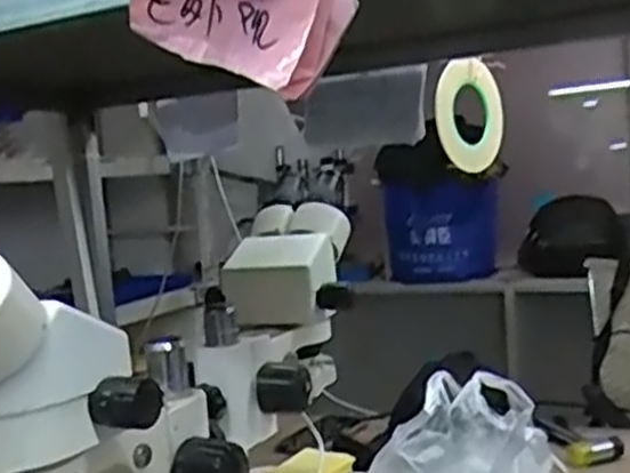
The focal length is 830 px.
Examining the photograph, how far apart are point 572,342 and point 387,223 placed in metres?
0.584

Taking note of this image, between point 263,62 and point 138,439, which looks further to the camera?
point 138,439

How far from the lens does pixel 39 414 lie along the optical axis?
474mm

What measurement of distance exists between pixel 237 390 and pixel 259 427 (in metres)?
0.055

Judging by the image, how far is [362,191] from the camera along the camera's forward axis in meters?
2.496

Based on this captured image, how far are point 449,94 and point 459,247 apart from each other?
126.2 centimetres

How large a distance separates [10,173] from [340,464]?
3.905ft

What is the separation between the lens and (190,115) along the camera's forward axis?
1003 mm

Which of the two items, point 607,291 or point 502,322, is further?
point 502,322

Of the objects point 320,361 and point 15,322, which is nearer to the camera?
point 15,322

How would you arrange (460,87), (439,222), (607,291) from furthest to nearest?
(439,222)
(607,291)
(460,87)

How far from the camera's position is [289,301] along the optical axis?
92.8 centimetres

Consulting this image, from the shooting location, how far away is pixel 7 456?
18.59 inches

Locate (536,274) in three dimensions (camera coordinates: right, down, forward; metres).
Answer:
(0.588, 0.101, 2.217)

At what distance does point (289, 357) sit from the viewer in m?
0.899

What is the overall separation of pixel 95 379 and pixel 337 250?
517 mm

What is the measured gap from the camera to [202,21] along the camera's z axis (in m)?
0.466

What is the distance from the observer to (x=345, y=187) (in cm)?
244.7

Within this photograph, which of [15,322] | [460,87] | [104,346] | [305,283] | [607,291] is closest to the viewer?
[15,322]

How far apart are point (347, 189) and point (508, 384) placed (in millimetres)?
1581

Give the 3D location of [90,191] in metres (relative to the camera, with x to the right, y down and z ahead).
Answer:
(-0.286, -0.058, 1.059)

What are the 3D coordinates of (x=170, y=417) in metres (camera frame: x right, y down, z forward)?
(-0.108, 0.135, 0.623)

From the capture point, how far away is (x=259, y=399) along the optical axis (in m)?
0.832
